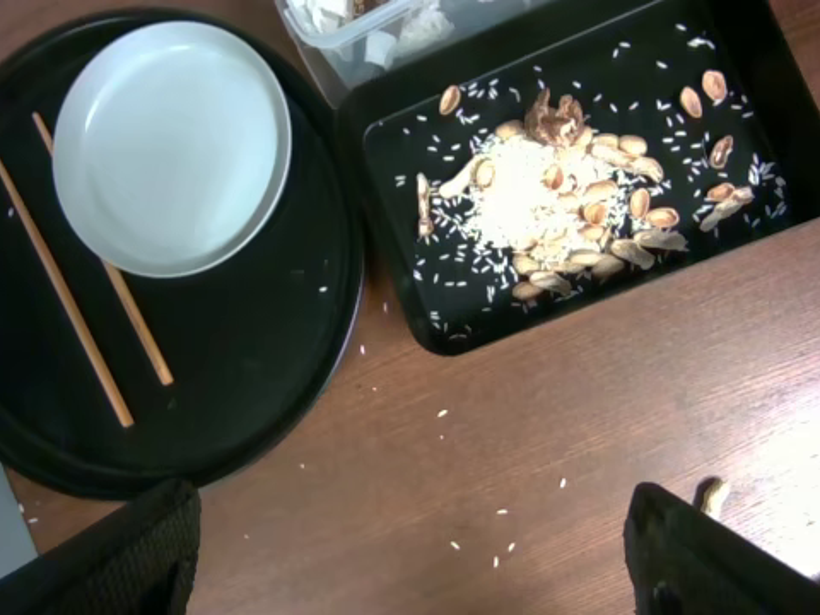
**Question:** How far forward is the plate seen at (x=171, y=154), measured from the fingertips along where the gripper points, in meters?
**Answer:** 0.355 meters.

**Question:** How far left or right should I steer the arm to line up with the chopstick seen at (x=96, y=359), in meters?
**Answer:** Left: 0.237 meters.

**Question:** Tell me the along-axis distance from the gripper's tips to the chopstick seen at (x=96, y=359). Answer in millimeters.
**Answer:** 288 millimeters.

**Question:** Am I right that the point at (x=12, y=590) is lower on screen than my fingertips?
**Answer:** Yes.

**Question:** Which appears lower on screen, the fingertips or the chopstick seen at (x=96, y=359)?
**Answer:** The fingertips.

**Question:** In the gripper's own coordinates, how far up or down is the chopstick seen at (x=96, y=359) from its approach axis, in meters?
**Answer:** Down: 0.138 meters.

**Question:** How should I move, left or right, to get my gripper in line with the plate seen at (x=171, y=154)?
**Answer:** Left.

